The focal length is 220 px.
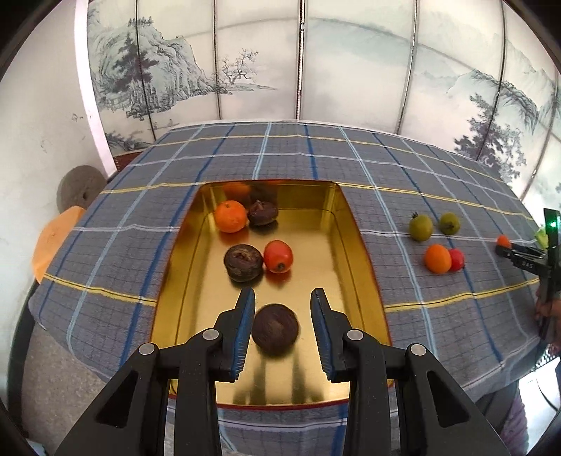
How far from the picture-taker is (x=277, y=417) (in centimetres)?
12.9

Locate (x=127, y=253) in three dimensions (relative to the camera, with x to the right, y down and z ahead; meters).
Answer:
(-0.208, 0.021, 0.236)

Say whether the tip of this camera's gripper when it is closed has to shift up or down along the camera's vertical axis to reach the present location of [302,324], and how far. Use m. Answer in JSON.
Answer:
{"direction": "down", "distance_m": 0.046}

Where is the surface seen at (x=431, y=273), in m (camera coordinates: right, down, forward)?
(0.191, 0.046, 0.223)

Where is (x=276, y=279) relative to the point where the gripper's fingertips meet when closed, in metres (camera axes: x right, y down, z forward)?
(-0.005, 0.008, 0.092)

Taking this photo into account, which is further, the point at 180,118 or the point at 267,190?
the point at 180,118

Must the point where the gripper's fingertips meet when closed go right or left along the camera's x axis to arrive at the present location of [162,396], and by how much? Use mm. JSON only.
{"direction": "left", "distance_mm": 41}

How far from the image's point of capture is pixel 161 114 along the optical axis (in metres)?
1.03

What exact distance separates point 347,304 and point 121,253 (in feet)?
0.96

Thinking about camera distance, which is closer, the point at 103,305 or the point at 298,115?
the point at 103,305

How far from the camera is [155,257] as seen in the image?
0.769ft

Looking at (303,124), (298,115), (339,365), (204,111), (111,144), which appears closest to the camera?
(339,365)

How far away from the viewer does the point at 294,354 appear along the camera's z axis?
0.17 meters

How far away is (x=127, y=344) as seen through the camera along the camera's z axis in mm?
157

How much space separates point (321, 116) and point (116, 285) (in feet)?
3.23

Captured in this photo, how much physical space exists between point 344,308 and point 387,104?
0.99 metres

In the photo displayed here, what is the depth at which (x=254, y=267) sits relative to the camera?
207 millimetres

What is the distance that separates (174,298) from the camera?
173 mm

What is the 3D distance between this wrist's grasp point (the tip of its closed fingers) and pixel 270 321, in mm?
42

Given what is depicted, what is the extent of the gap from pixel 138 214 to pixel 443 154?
0.84 meters

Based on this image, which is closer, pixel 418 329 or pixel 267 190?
pixel 418 329

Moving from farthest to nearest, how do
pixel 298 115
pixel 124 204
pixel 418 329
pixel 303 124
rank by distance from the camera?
1. pixel 298 115
2. pixel 303 124
3. pixel 124 204
4. pixel 418 329

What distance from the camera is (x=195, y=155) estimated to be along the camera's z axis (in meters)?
0.42

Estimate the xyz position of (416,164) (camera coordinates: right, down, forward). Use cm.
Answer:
(33.3, -18.1, 43.6)

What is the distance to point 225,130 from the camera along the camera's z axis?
1.741 ft

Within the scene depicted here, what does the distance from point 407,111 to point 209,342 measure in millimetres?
1126

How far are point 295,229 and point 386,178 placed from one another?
0.24 m
